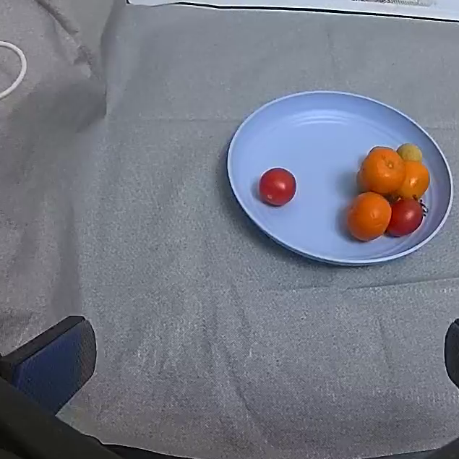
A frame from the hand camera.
Would you mind estimating how wide the blue plate is? Use inches. No need to be exact. Reply in plain English. -> Around 8 inches across.
Using depth, how far is the blue plate @ (319, 135) from the red tomato @ (279, 183)? Use inches. No need to be exact. Reply in plain English. -> It comes to 3 inches.
Work out whether the blue plate or the orange fruit @ (367, 220) is the more distant one. Reply in plain English. -> It would be the blue plate.
